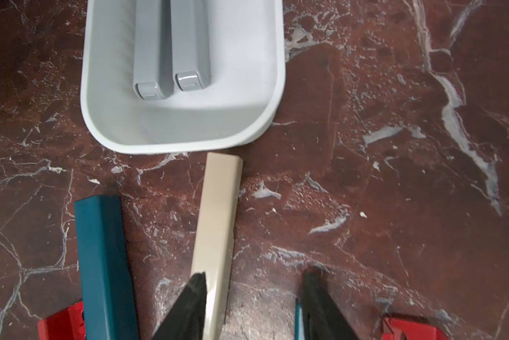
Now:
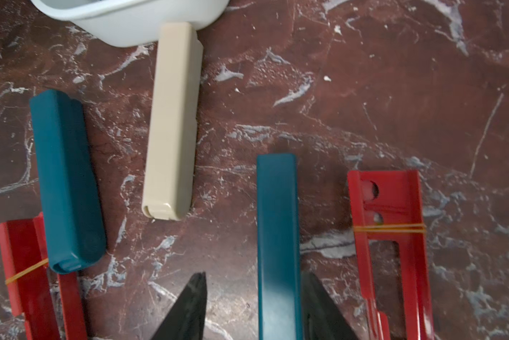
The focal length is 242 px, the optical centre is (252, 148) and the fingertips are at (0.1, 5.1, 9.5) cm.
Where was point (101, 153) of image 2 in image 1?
[137, 251]
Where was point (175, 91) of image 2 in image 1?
[220, 225]
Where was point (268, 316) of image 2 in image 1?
out of view
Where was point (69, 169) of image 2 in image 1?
[111, 280]
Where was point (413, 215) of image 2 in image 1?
out of view
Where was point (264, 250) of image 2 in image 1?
out of view
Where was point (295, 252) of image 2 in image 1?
out of view
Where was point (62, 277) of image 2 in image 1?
out of view
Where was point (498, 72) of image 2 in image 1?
out of view
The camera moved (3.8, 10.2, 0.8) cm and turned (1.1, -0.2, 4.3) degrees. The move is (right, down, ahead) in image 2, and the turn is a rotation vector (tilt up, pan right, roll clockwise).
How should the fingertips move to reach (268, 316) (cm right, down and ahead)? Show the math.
Match in image 1: out of view, so can't triangulate
Estimated depth ≈ 14.8 cm
Right of the camera ≈ 1.0 cm
Down from the camera ≈ 9.6 cm
From the fingertips = (right, down, depth) - fingertips = (1.0, 9.6, 14.8) - (0.1, 5.1, 9.5) = (0.9, 4.5, 5.3) cm
Is that point where the fingertips would close? no
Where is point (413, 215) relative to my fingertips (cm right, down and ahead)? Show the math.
Match in image 1: out of view, so can't triangulate
Estimated depth ≈ 16.1 cm
Right of the camera ≈ 10.7 cm
Down from the camera ≈ 4.2 cm
From the fingertips = (right, down, depth) - fingertips = (10.7, 4.2, 16.1) - (0.1, 5.1, 9.5) = (10.6, -0.9, 6.6) cm
Is that point where the fingertips would close? no
